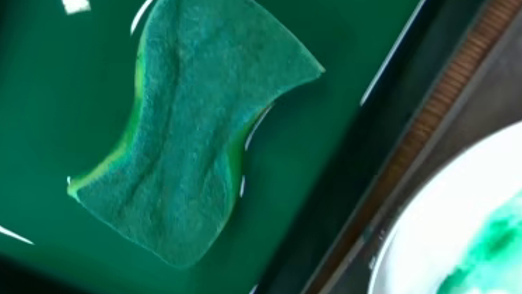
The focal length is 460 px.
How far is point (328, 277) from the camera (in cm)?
24.0
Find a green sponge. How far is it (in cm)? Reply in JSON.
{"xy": [221, 58], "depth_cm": 17.6}
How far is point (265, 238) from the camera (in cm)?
23.3
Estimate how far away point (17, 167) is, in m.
0.224
